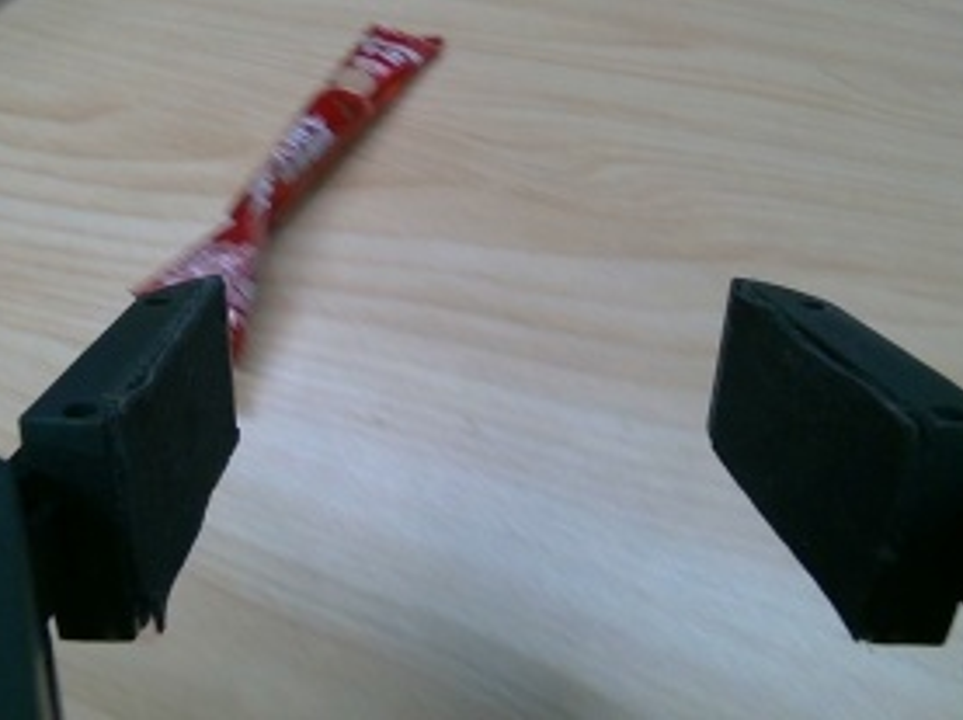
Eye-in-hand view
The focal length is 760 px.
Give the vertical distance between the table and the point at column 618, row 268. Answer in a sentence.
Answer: Its height is 0.0 centimetres.
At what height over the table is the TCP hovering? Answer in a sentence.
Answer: I'd estimate 5.3 centimetres.
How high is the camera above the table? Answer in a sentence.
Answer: It's 14.4 centimetres up.
